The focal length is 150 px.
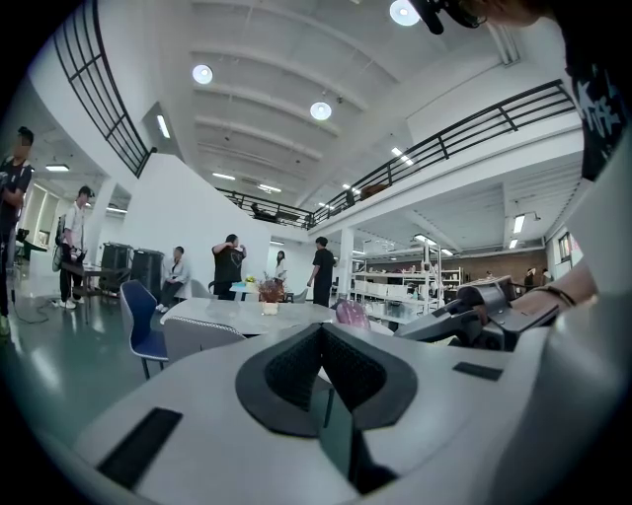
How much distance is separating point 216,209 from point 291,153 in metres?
4.357

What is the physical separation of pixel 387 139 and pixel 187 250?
22.558 feet

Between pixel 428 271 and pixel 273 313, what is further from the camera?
pixel 428 271

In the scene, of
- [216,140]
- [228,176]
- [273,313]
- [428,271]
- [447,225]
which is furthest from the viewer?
[228,176]

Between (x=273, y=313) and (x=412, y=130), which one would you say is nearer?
(x=273, y=313)

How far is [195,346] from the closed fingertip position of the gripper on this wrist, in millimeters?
569

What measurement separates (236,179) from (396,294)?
332.92 inches

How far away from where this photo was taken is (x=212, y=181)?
672.3cm

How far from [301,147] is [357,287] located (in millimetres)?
5839

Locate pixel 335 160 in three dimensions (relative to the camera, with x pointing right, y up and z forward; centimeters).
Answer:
(66.5, 352.2, 520.8)

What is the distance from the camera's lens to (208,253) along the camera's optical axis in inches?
117.21

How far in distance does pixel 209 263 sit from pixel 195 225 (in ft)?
3.184

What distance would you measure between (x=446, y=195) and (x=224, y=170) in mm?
9096

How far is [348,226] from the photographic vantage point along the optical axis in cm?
373.6

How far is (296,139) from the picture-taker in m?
5.179

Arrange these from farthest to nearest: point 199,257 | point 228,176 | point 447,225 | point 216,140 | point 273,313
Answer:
point 228,176, point 216,140, point 447,225, point 199,257, point 273,313

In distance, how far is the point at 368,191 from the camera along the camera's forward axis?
12.209 feet

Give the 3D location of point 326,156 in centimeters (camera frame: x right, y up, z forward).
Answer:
(35.5, 404.8, 570.3)

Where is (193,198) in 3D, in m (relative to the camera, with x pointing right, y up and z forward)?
(-2.986, 1.264, 2.847)

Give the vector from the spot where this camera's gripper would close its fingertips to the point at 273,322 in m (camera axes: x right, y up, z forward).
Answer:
(-0.266, -0.354, 0.681)

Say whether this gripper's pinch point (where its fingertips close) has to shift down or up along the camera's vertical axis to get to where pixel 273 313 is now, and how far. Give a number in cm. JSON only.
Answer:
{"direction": "down", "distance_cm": 34.6}

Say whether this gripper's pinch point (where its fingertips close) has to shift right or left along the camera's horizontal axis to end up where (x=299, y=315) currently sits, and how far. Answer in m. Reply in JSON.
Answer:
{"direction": "left", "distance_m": 0.137}

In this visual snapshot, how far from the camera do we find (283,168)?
651.8 cm

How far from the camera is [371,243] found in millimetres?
2938

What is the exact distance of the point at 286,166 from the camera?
649.4cm

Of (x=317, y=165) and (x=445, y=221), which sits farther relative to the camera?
(x=317, y=165)

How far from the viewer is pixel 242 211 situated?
3495mm
